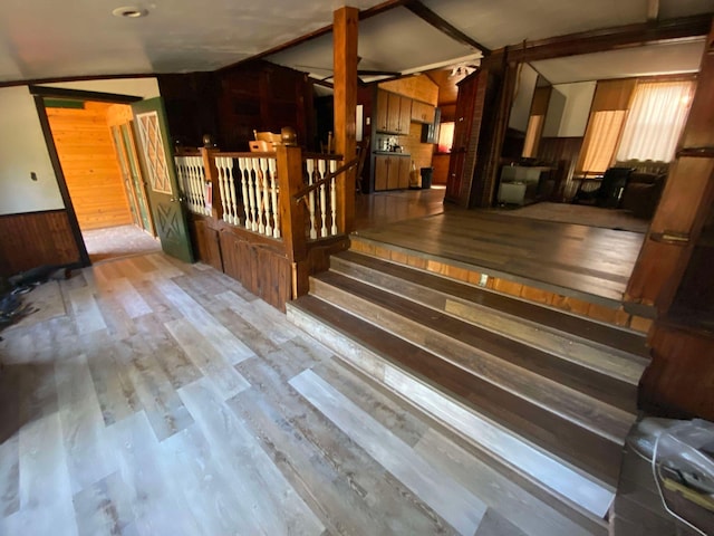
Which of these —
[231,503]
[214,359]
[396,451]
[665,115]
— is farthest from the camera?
[665,115]

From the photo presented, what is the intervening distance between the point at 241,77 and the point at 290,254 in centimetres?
356

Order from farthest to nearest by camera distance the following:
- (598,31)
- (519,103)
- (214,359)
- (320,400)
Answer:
(519,103)
(598,31)
(214,359)
(320,400)

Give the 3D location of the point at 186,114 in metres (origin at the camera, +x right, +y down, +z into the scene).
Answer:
(-2.54, -2.29, 4.39)

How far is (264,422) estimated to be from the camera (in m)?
1.70

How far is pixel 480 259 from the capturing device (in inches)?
91.7

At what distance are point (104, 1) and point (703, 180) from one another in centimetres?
350

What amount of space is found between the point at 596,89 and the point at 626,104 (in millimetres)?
630

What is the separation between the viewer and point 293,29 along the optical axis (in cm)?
281

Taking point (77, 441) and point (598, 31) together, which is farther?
point (598, 31)

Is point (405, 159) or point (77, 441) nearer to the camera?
point (77, 441)

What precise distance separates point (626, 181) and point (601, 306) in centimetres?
529

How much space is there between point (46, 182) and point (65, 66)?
1.52 metres

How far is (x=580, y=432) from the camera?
1.40 metres

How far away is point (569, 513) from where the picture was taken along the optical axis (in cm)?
126

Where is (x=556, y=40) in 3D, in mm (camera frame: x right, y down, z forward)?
(2452, -2795, 3623)

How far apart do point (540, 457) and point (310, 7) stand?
3.32m

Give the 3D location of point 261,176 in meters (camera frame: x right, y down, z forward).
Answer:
(-0.98, -0.93, 3.02)

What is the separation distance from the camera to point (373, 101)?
19.6ft

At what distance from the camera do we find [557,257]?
243 centimetres

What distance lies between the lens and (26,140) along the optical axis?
350 cm

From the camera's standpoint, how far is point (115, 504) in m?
1.29

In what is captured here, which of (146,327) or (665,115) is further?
(665,115)
